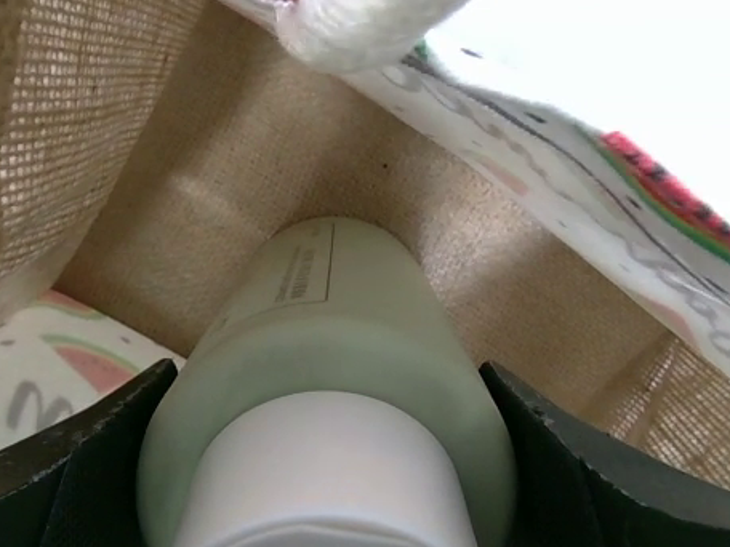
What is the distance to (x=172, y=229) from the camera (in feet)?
0.716

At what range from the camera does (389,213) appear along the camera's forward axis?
22.1cm

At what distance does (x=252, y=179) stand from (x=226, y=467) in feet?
0.446

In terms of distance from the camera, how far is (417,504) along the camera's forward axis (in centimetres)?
8.9

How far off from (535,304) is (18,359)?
0.553 ft

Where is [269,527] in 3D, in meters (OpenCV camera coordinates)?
(-0.013, 0.034, 0.082)

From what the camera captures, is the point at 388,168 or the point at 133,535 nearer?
the point at 133,535

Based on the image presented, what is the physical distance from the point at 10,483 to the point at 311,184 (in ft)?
0.511

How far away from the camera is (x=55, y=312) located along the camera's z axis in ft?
0.631

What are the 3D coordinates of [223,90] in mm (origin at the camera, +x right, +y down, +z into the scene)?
(-47, -60, 206)

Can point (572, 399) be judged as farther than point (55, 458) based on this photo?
Yes

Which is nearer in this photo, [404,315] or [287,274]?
[404,315]

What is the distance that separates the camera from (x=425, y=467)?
99mm

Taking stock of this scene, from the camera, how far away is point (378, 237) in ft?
0.661

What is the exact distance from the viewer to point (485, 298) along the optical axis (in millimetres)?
230

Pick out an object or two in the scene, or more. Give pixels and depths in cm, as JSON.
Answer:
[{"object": "white cap", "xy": [325, 472], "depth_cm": 9.0}]

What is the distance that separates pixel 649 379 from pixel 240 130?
173 mm

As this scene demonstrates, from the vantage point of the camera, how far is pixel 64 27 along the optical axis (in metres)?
0.099
